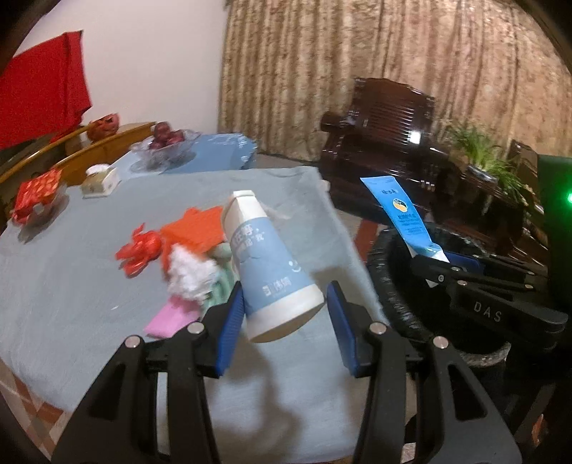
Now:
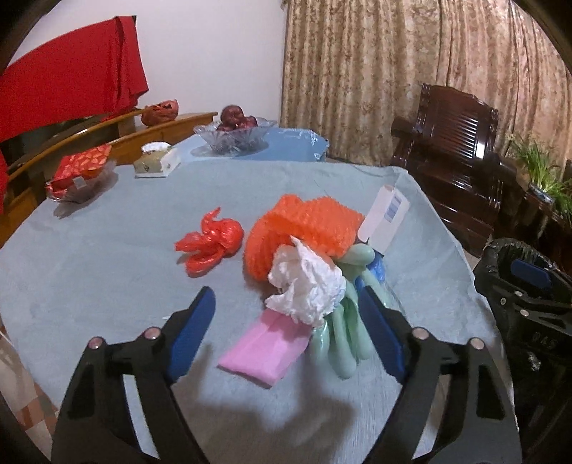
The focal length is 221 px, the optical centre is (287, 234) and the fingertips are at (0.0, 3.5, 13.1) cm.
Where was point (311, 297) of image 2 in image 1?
[182, 283]
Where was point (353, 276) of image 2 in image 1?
[224, 265]
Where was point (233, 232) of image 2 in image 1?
[154, 241]
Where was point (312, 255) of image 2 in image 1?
[185, 255]
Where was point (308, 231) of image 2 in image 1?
[182, 238]
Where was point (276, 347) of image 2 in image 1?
[175, 317]
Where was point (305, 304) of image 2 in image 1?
[179, 288]
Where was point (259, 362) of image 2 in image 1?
[164, 326]
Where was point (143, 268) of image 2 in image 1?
[96, 276]
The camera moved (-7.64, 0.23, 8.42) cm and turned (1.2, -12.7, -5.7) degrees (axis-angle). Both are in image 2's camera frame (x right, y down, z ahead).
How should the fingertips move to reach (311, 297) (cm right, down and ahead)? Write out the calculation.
Match in image 1: (182, 283)
Lens distortion: too large to triangulate
Estimated depth ≈ 13.7 cm
Right of the camera ≈ 1.6 cm
Down from the camera ≈ 4.1 cm
Offset = (right, down, depth) - fingertips = (1.6, 4.1, 13.7) - (0.0, 3.5, 13.1) = (1.6, 0.6, 0.6) cm
If I closed now, would that point be between the fingertips? yes
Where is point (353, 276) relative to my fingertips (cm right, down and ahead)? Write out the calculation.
Match in image 1: (224, 265)
Lens distortion: too large to triangulate
Estimated depth ≈ 17.8 cm
Right of the camera ≈ 5.5 cm
Down from the camera ≈ 3.6 cm
Offset = (right, down, depth) - fingertips = (5.5, 3.6, 17.8) - (0.0, 3.5, 13.1) = (5.5, 0.1, 4.7) cm
If I closed now, would that point be between the fingertips? no
